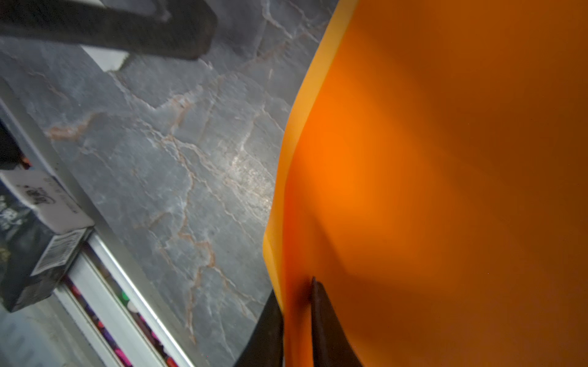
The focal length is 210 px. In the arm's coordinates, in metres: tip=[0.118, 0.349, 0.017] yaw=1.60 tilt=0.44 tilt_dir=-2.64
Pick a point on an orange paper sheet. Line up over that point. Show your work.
Orange paper sheet: at (445, 159)
Spot straight below the gripper: (294, 294)
Offset right in the image ≈ 0.061 m
Offset up in the image ≈ 0.057 m
Image right, in the arm's axes = (cos(yaw), sin(yaw)) = (cos(1.60), sin(1.60)) = (-0.029, 1.000)
Image up, in the arm's axes = (-sin(yaw), cos(yaw)) = (-1.000, -0.029)
Move = offset right · image right + offset up · image up = 0.061 · (-0.029, 1.000) + 0.057 · (-1.000, -0.029) = (-0.059, 0.059) m
New position = tip + move = (0.118, 0.349) + (-0.059, 0.059) = (0.059, 0.408) m
Distance to move = √((-0.059)² + 0.059²) = 0.083 m
Lined up already (within 0.02 m)? 0.083 ≥ 0.02, so no
